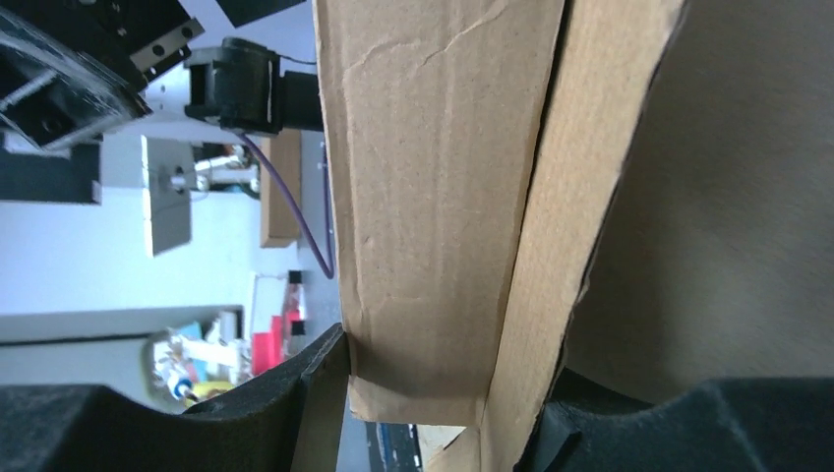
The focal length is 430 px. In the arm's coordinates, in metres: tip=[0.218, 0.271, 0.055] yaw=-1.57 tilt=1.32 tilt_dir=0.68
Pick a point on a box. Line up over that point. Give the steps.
Box: pixel (444, 117)
Going straight down, the gripper lands at: (527, 311)
Offset right in the picture ~ 0.061 m (as if seen from straight overhead; perspective puts the point's pixel left of the landing spot)
Offset up in the picture ~ 0.048 m
Picture right, in the arm's axes = (cos(yaw), sin(yaw)) = (cos(-1.57), sin(-1.57)) = (0.001, -1.000)
Picture up, in the arm's axes = (-sin(yaw), cos(yaw)) = (1.000, 0.001)
Move = offset right * picture right + offset up * picture up = 0.061 * (0.001, -1.000) + 0.048 * (1.000, 0.001) = (0.048, -0.061) m
Goal = tip + move = (0.218, 0.271) + (0.048, -0.061) = (0.266, 0.210) m
Distance to move = sqrt(0.048**2 + (-0.061)**2) = 0.078 m
Lined up already (within 0.02 m)? 0.078 >= 0.02, so no
